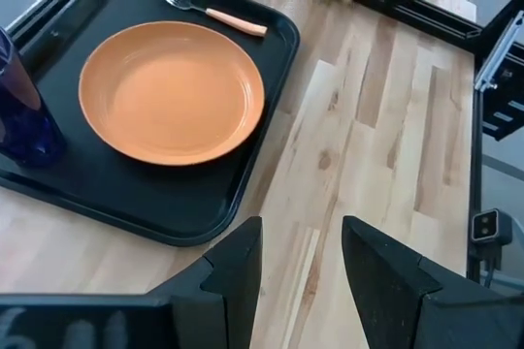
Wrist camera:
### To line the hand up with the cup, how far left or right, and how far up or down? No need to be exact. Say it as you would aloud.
Twenty-eight centimetres to the left; zero centimetres up.

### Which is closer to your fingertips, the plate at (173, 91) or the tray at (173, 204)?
The tray.

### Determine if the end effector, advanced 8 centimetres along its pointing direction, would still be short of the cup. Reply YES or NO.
YES.

